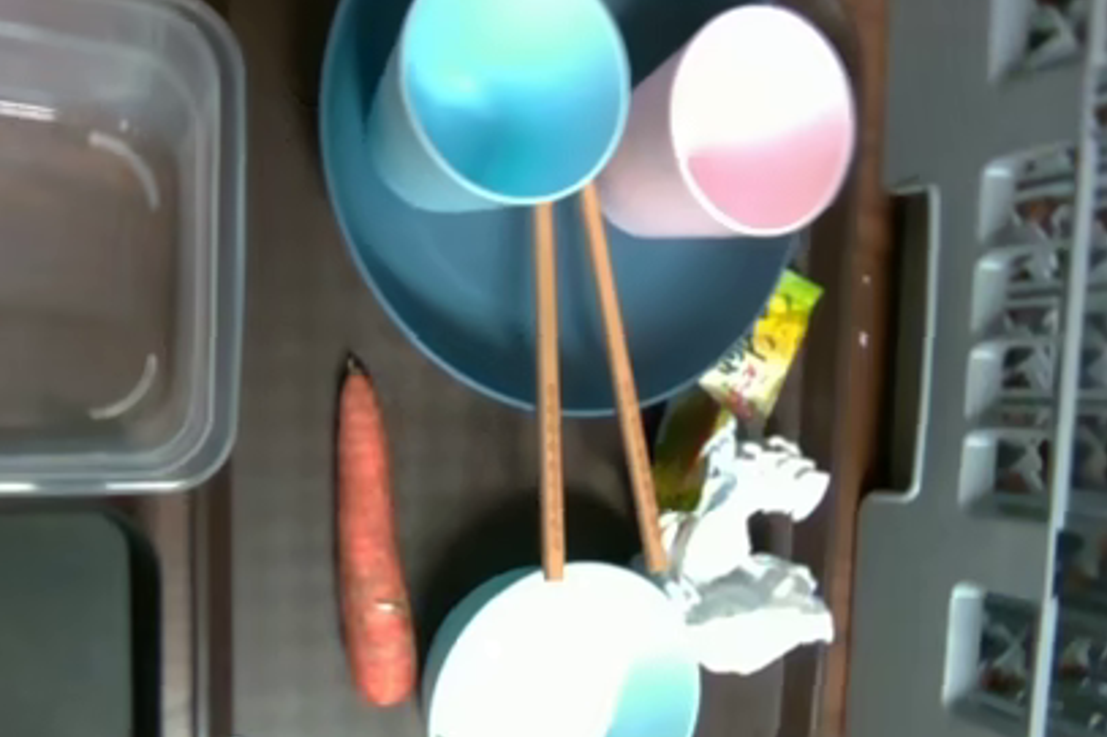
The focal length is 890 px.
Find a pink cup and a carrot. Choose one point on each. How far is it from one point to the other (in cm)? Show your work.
Pink cup: at (735, 150), depth: about 33.8 cm
Carrot: at (373, 583), depth: about 34.2 cm
Gap in the image plane: about 21.7 cm
Depth gap = 34.2 - 33.8 = 0.4 cm
Straight-line distance = sqrt(gap in the image plane^2 + depth gap^2) = sqrt(21.7^2 + 0.4^2) = 21.7 cm
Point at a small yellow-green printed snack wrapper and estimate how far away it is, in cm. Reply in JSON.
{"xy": [746, 379], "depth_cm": 40.7}
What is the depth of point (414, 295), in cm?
34.8
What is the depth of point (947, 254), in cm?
40.6
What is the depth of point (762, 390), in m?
0.410
